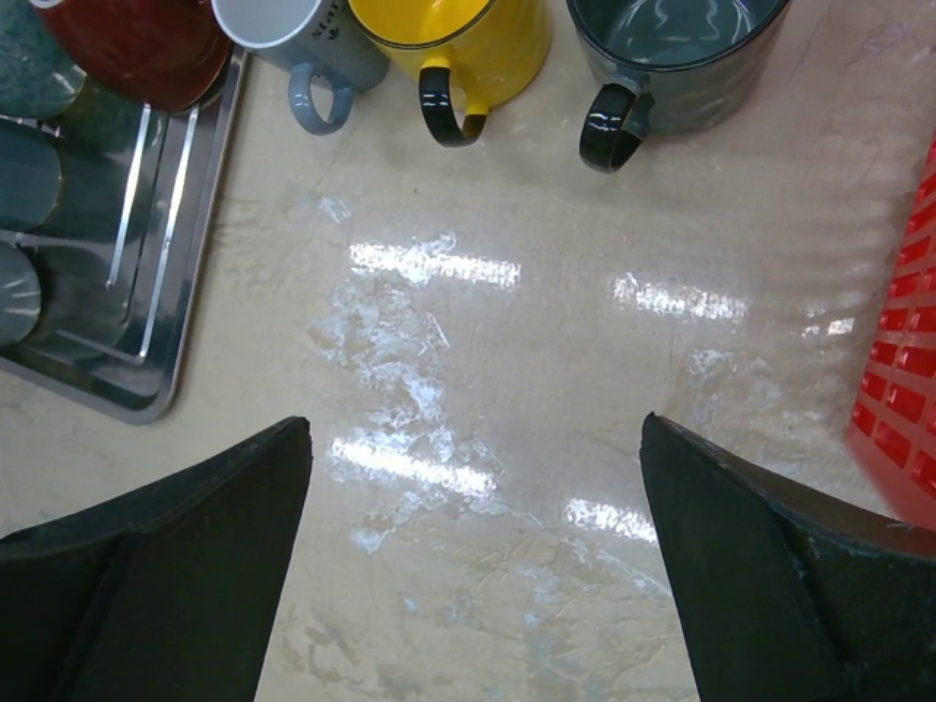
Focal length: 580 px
1. The blue-grey mug at column 313, row 40 is the destination. Which way should the dark grey mug at column 674, row 47 be pushed: left or right?
left
2. If we want the gripper farther from the red mug at column 157, row 51, do we nudge it right or left?
right
3. Would a 20 cm advance of the gripper push its fingertips past the spot where they're even with the red mug at column 157, row 51?
no
